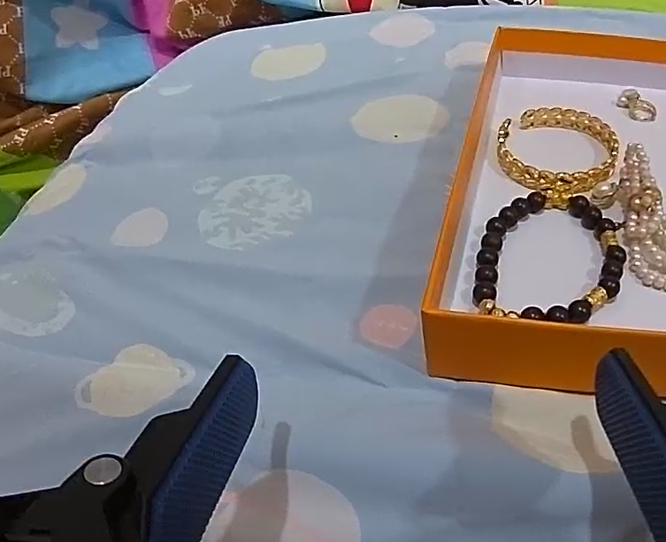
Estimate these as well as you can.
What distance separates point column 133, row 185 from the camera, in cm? Around 27.0cm
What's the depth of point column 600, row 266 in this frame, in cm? Around 18.0cm
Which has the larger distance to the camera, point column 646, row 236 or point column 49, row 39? Point column 49, row 39
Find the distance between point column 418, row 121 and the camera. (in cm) Around 26.6cm
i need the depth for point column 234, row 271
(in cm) Around 21.3cm
